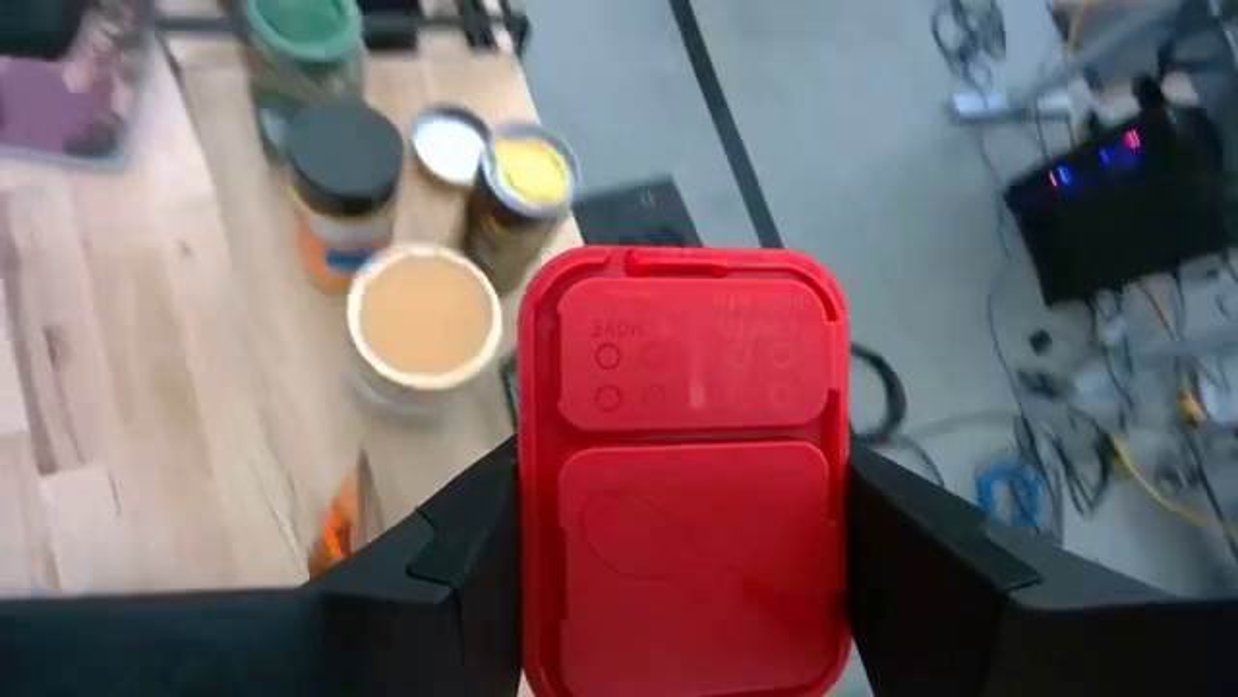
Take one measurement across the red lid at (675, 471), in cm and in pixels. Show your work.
Actual size ≈ 4.7 cm
Edges: (519, 473), (846, 469)
Size in pixels = sqrt((846 - 519)^2 + (473 - 469)^2) = 327 px
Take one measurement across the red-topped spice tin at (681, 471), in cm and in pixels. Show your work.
Actual size ≈ 4.7 cm
Edges: (519, 473), (848, 469)
Size in pixels = sqrt((848 - 519)^2 + (473 - 469)^2) = 329 px
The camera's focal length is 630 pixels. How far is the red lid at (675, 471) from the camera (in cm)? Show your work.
Depth = focal length * actual size / size in pixels = 630 * 4.7 / 327 = 9.1 cm
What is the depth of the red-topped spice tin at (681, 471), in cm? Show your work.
Depth = focal length * actual size / size in pixels = 630 * 4.7 / 329 = 9.0 cm
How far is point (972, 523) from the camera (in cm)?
7.2
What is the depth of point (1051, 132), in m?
2.361
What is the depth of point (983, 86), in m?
2.277
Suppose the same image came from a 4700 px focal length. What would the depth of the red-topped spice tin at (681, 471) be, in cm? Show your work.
Depth = focal length * actual size / size in pixels = 4700 * 4.7 / 329 = 67.1 cm
